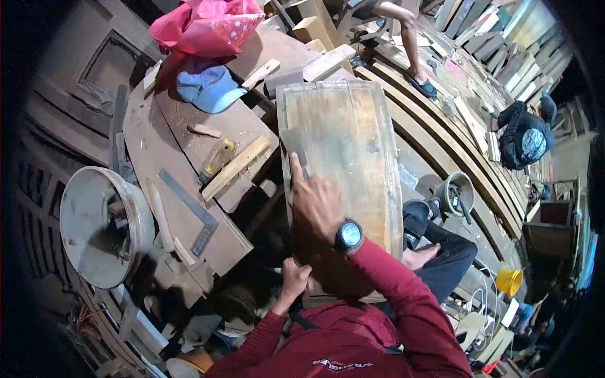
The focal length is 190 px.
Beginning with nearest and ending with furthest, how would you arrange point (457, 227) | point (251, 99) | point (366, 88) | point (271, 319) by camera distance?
point (271, 319) → point (366, 88) → point (251, 99) → point (457, 227)

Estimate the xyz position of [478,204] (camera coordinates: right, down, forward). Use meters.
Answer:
(1.397, 0.157, 1.132)

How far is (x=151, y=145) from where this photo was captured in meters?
0.45

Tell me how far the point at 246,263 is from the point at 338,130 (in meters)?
0.86

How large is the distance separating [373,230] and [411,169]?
999 mm

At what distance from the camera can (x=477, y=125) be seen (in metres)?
1.11

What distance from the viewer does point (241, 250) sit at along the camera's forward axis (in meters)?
0.41

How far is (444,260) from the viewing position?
0.52m

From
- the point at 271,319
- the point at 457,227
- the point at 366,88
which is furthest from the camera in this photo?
the point at 457,227

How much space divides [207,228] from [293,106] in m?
0.35

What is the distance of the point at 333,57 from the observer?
17.96 inches

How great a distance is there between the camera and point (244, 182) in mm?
429

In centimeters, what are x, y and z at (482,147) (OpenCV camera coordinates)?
(144.0, -31.8, 109.1)

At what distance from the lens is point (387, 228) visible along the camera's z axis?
43.2 cm

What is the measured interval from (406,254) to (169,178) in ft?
2.44

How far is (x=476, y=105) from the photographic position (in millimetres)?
1325

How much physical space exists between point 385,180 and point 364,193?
6.1 cm

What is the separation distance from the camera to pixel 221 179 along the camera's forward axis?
0.41 meters

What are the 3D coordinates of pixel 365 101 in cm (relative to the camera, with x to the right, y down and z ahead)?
(13.6, -20.3, 42.3)

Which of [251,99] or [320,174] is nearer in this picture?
[320,174]

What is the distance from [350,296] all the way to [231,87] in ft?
2.16
